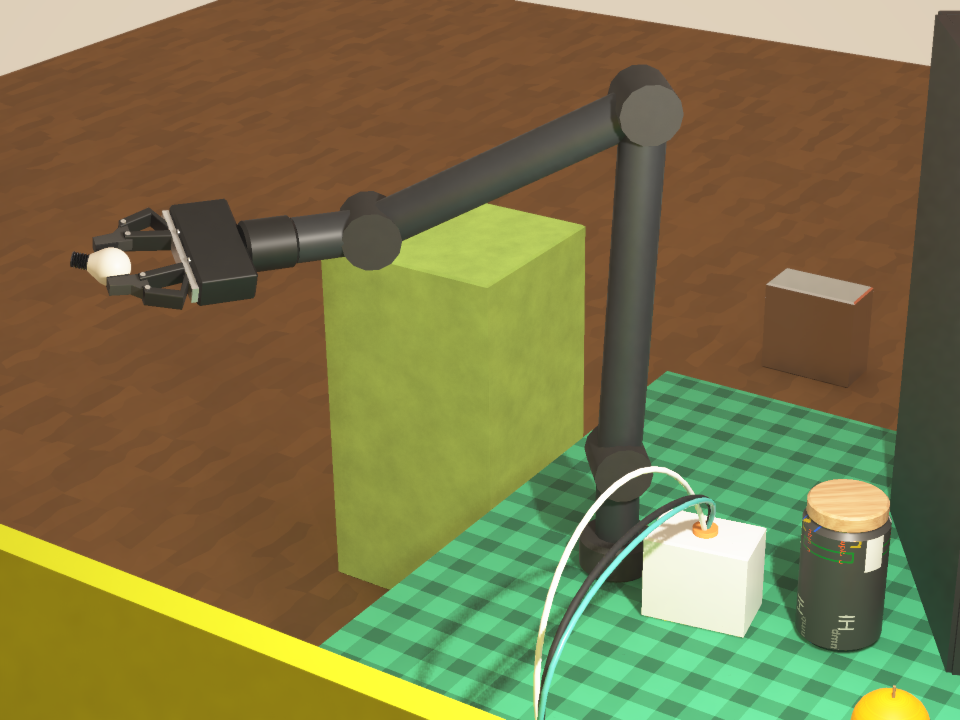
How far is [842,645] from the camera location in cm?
157.6

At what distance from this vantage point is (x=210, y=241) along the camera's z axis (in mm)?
1554

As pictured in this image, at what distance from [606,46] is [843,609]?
16.736 feet

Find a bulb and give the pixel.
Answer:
(102, 263)

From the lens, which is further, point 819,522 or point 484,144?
point 484,144

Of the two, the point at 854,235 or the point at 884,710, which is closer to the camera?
the point at 884,710

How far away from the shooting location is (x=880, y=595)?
157.0cm

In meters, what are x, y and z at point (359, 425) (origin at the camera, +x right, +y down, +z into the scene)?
(-0.212, 0.115, 3.297)

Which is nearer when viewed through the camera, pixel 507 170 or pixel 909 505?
pixel 507 170

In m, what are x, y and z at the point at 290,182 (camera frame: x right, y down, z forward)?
(-0.539, -0.505, 5.333)

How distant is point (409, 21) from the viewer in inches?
268.28

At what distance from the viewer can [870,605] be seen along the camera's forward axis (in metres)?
1.565

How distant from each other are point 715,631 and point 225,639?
0.718m

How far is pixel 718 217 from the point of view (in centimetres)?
504.2

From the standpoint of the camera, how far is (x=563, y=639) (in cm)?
129.3

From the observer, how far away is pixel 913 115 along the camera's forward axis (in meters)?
5.780

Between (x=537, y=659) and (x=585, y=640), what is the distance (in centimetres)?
27.1

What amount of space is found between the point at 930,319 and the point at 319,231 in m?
0.528
